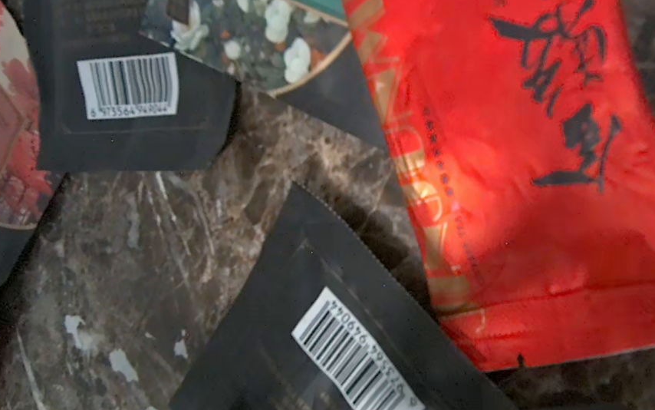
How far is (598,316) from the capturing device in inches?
3.58

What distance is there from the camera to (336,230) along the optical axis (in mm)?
124

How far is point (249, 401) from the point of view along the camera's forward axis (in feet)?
0.468

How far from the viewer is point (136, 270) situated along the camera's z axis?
0.564ft

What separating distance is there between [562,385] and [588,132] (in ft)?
0.169

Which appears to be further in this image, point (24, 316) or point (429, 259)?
point (24, 316)

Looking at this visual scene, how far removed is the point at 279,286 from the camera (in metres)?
0.136

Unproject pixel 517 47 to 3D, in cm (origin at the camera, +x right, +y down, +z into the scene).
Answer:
(3.5, -2.7, 8.9)

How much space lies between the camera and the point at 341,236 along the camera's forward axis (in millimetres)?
123

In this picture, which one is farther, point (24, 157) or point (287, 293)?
point (24, 157)

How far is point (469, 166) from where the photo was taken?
0.097 meters

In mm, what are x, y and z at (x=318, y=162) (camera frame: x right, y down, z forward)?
(-1, -10, 131)

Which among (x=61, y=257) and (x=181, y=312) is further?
(x=61, y=257)

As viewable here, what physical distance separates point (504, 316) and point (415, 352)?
0.022 metres

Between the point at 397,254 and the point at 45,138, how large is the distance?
0.407ft

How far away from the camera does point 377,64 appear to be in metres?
0.104

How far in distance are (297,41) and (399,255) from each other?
53 millimetres

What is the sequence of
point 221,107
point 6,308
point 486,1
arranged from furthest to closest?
point 6,308, point 221,107, point 486,1

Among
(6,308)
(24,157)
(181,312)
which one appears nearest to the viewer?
(181,312)

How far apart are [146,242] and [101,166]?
0.082 feet

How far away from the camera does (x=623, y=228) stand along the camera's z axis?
0.084 metres

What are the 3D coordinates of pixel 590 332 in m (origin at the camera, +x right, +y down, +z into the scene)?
(0.051, 0.023, 0.092)

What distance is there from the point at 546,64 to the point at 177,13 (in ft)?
0.327
